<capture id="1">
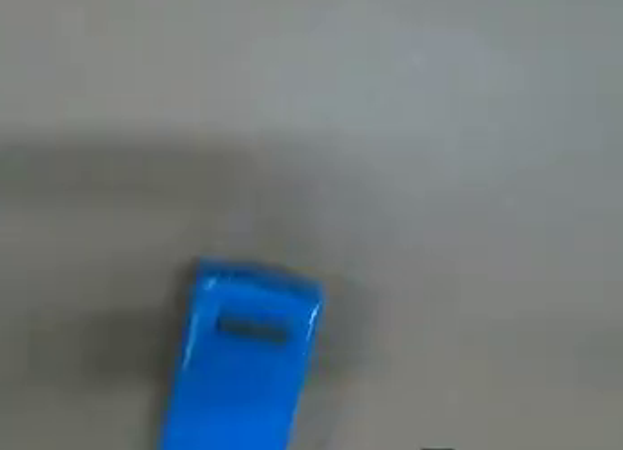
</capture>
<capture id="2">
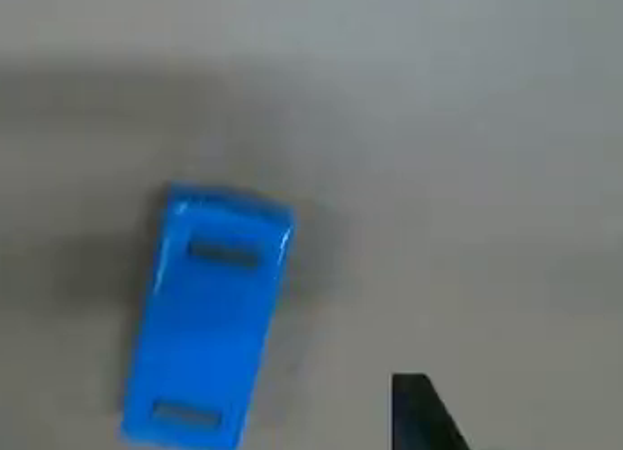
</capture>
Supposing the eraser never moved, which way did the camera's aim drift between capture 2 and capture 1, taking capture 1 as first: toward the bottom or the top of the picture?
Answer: the bottom
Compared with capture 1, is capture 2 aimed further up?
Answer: no
